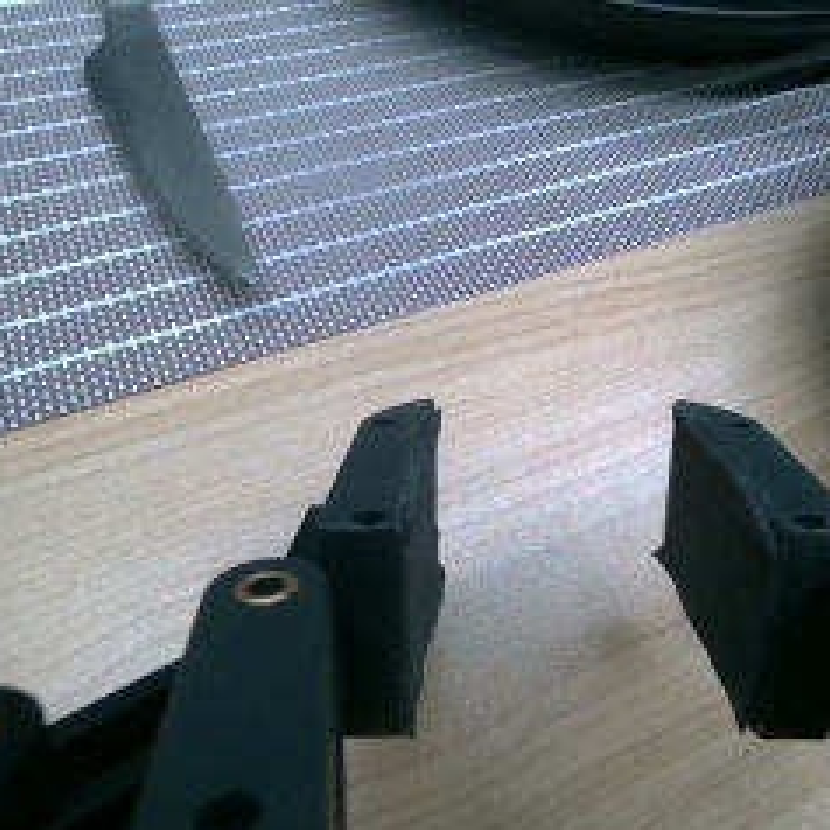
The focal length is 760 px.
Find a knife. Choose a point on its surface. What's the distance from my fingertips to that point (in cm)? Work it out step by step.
Where the fingertips would meet: pixel (547, 472), depth ≈ 11.4 cm
Knife: pixel (131, 75), depth ≈ 18.4 cm
Forward = object depth - fingertip depth = 18.4 - 11.4 = 7.0 cm
Right of the fingertips ≈ -9.5 cm
Down from the fingertips ≈ -9.2 cm
Total distance = sqrt(forward^2 + right^2 + down^2) = sqrt(7.0^2 + (-9.5)^2 + (-9.2)^2) = 15.0 cm
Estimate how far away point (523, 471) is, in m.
0.131
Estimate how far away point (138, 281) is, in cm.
15.0
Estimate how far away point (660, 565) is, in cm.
12.3
